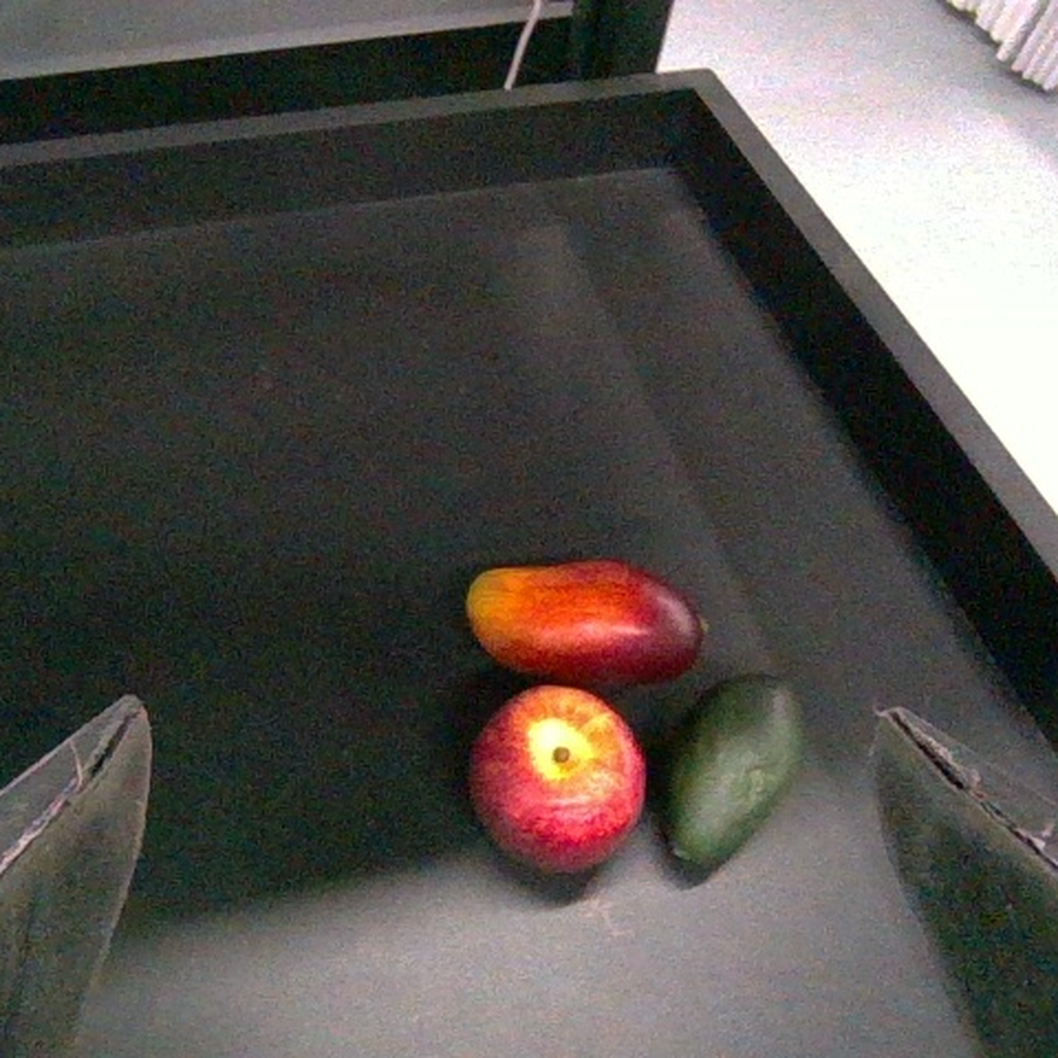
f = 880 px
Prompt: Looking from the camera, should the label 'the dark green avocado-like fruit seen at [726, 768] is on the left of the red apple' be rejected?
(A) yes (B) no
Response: (A)

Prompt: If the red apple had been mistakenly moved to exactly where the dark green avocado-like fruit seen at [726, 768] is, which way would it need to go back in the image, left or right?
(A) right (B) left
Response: (B)

